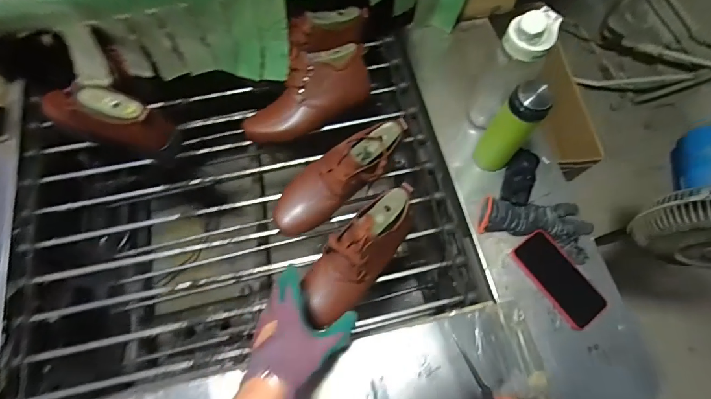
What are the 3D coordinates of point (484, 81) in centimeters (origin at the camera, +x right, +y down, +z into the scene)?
(24.8, -22.6, 71.9)

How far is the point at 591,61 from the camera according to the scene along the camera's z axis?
166.5cm

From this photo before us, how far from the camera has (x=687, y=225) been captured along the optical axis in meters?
0.589

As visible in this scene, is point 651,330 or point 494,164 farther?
point 651,330

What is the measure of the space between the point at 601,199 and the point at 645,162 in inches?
9.21

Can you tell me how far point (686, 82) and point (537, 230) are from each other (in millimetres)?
1105

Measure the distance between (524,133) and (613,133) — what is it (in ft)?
4.078

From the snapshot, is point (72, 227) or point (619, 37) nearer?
point (72, 227)

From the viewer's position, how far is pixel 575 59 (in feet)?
5.684

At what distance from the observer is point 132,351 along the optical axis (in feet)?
3.567

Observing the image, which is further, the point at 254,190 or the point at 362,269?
the point at 254,190

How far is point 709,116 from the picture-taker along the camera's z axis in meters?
1.218

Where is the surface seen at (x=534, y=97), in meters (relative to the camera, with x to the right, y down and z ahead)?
(0.259, -0.147, 0.542)

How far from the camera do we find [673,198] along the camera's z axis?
1.998 feet

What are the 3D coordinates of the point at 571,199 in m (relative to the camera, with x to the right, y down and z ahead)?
(0.987, 0.001, 1.713)

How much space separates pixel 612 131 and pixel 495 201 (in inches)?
49.33

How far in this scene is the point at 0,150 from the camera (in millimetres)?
702

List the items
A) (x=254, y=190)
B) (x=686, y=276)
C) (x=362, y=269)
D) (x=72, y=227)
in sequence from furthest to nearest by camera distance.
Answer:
(x=686, y=276)
(x=254, y=190)
(x=72, y=227)
(x=362, y=269)

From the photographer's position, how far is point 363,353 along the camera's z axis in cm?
57.3

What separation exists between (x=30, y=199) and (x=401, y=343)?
28.67 inches

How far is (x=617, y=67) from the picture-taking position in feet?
5.084

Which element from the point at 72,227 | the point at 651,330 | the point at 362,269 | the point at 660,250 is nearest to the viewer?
the point at 362,269

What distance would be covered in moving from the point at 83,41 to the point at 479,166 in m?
0.731
